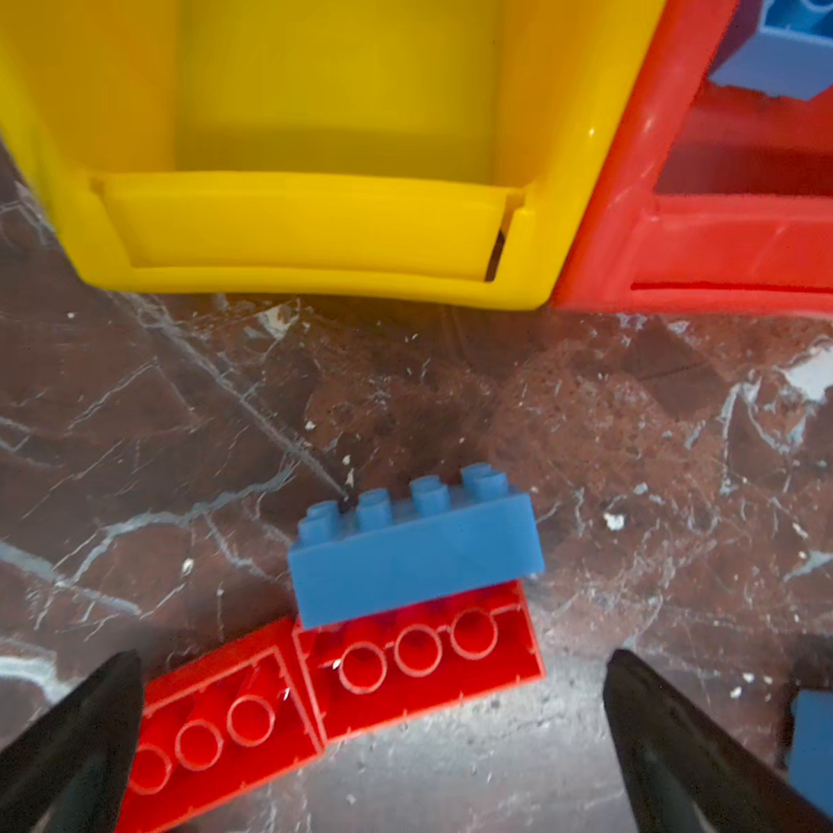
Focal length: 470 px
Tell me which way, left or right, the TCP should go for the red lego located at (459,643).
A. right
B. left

A

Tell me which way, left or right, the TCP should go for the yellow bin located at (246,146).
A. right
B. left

B

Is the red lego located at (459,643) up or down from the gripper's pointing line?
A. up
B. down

B

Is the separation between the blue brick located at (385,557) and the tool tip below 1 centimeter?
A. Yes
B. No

B

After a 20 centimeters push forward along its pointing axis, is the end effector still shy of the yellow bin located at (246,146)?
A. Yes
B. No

B

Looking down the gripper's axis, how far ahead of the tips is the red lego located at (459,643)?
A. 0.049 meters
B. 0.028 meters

B

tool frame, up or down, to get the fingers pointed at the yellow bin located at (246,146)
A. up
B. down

A

